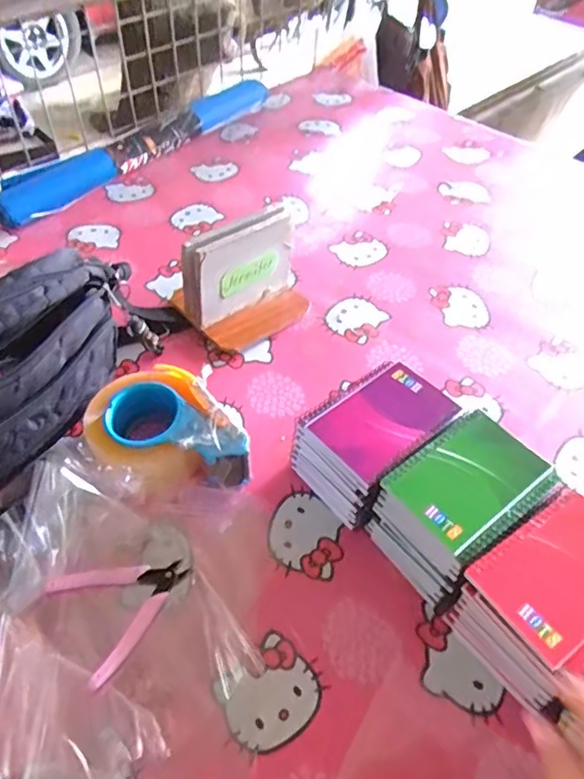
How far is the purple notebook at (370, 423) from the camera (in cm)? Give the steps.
Edges: (335, 457), (427, 381)
Real size parallel to the image plane: about 11.3 cm
Size in the image = sqrt((427 - 335)^2 + (457 - 381)^2) = 119 px
Focal length: about 550 px
Depth = focal length * real size / size in the image = 550 * 11.3 / 119 = 52.2 cm
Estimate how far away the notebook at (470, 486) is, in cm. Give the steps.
Edges: (421, 524), (516, 439)
Real size parallel to the image plane: about 10.9 cm
Size in the image = sqrt((516 - 421)^2 + (524 - 439)^2) = 127 px
Depth = focal length * real size / size in the image = 550 * 10.9 / 127 = 47.2 cm
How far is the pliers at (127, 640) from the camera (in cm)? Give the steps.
Edges: (182, 561), (91, 690)
Real size parallel to the image plane: about 14.1 cm
Size in the image = sqrt((182 - 91)^2 + (690 - 561)^2) = 158 px
Depth = focal length * real size / size in the image = 550 * 14.1 / 158 = 49.1 cm
